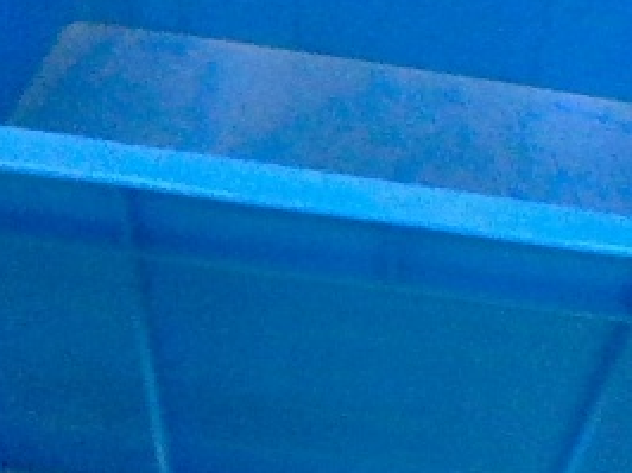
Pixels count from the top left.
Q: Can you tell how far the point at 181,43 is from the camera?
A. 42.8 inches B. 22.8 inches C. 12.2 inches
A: B
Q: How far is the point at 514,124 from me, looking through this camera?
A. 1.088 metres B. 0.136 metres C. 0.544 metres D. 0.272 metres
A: C
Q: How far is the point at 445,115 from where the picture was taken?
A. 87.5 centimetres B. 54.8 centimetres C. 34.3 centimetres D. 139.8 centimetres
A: B
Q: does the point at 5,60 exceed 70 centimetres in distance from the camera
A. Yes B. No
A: B
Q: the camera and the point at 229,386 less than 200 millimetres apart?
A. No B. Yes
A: A
